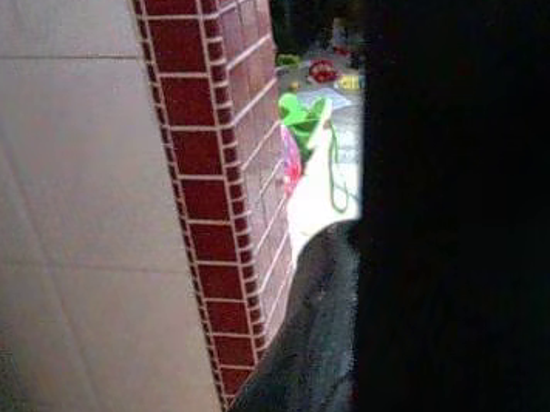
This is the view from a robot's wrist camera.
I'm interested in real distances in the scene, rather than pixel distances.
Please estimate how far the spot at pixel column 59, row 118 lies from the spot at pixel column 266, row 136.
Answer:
They're about 208 millimetres apart.
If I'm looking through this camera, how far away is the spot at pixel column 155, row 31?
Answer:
It's roughly 566 millimetres from the lens.
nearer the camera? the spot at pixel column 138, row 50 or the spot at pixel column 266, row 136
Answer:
That's the spot at pixel column 138, row 50.
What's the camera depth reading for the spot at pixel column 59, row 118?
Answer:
Roughly 647 millimetres.
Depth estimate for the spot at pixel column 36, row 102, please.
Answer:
The spot at pixel column 36, row 102 sits about 646 millimetres away.
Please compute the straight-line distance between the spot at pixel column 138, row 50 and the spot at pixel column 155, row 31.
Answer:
~26 millimetres
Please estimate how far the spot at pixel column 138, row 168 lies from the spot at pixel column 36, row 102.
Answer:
Straight line: 112 millimetres.
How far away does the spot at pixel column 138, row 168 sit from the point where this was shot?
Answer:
Maybe 649 millimetres.
